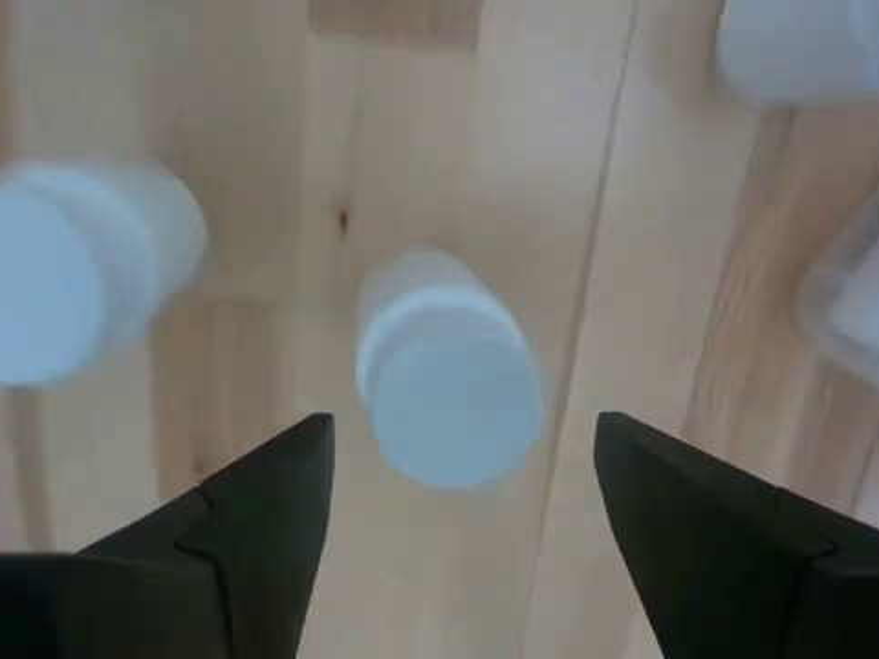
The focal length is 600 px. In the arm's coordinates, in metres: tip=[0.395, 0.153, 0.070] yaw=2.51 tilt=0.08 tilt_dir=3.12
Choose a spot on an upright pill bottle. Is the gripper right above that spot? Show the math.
Upright pill bottle: pixel (447, 374)
Spot straight below the gripper: (461, 411)
Error right in the image ≈ -0.003 m
Error up in the image ≈ 0.008 m
Image right, in the arm's axes = (cos(yaw), sin(yaw)) = (cos(2.51), sin(2.51)) = (-0.807, 0.590)
Image up, in the arm's axes = (-sin(yaw), cos(yaw)) = (-0.590, -0.807)
Move = error right × image right + error up × image up = -0.003 × (-0.807, 0.590) + 0.008 × (-0.590, -0.807) = (-0.002, -0.008) m
New position = tip + move = (0.395, 0.153) + (-0.002, -0.008) = (0.393, 0.145) m
Length of the move = √((-0.002)² + (-0.008)²) = 0.008 m
Lined up (within 0.02 m)? 0.008 < 0.02, so yes
